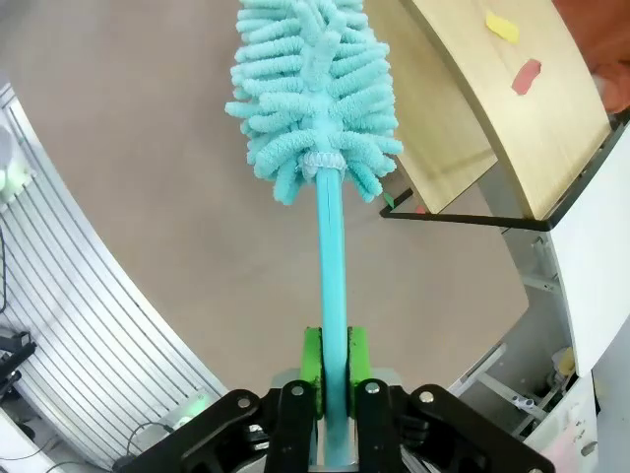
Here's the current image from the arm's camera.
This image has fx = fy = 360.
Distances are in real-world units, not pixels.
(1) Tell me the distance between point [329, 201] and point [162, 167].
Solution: roughly 47.5 centimetres
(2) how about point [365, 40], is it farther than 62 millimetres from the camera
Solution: yes
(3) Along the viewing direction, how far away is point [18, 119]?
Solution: roughly 50.3 centimetres
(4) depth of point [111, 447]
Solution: roughly 71.1 centimetres
